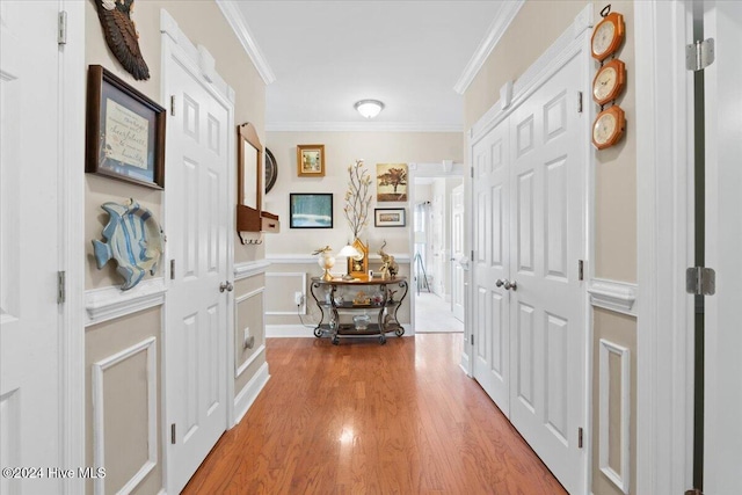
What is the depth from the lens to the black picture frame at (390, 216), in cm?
442.6
